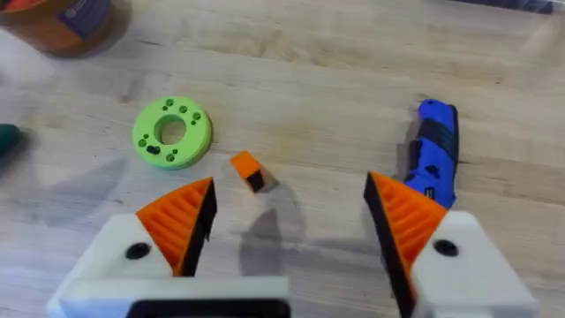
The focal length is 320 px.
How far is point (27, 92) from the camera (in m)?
0.412
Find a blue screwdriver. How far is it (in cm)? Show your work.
Position in the image: (435, 155)
Edge pixels: (409, 146), (458, 158)
Span in the image = √((458 - 409)² + (158 - 146)²) = 50 px
Real span ≈ 5.3 cm
Distance from the camera = focal length × real span / span in the image = 320 × 5.3 / 50 = 33.9 cm
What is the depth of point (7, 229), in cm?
36.8
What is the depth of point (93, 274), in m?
0.106
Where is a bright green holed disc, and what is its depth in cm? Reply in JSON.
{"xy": [172, 132], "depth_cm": 39.5}
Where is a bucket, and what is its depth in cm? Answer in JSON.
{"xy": [62, 21], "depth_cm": 36.2}
